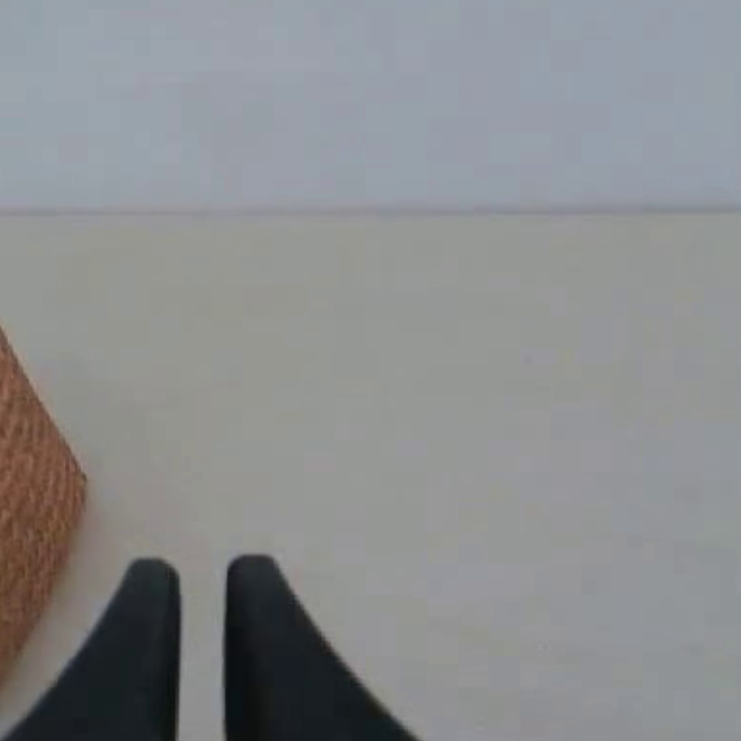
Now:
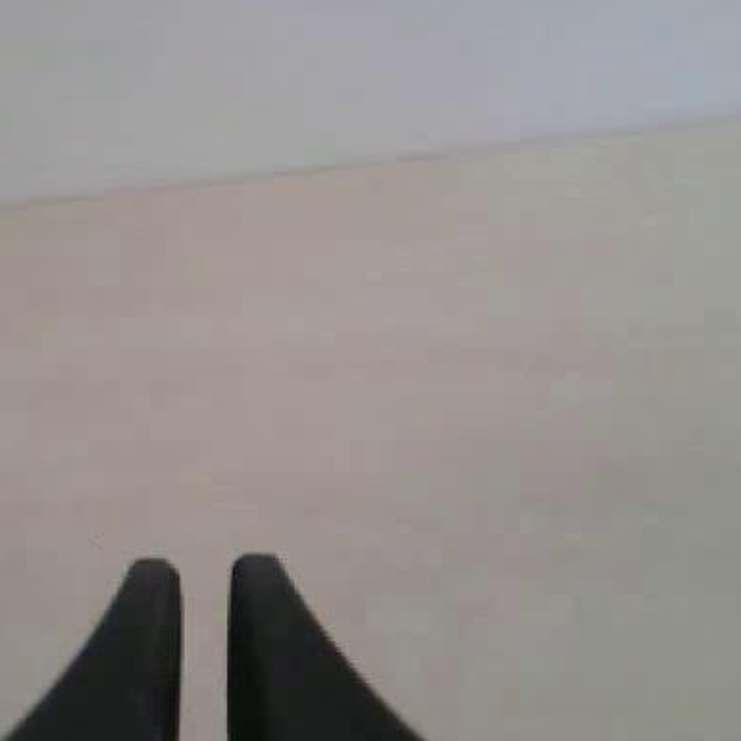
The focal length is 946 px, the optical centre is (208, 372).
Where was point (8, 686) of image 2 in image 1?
out of view
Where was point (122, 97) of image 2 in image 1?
[663, 108]
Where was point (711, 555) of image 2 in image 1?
out of view
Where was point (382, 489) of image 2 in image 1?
out of view
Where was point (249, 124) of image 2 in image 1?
out of view
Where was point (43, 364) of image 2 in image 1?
[548, 482]
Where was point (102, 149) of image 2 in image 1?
[619, 166]
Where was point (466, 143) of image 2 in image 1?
out of view
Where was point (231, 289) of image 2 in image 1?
out of view
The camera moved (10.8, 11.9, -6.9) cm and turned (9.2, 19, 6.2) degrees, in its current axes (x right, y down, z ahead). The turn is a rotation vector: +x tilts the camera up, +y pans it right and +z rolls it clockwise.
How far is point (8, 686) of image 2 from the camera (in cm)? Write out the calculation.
Same point in image 1: out of view, so can't triangulate
Estimated depth ≈ 35.5 cm
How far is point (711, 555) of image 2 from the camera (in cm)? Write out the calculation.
Same point in image 1: out of view, so can't triangulate
Estimated depth ≈ 35.5 cm
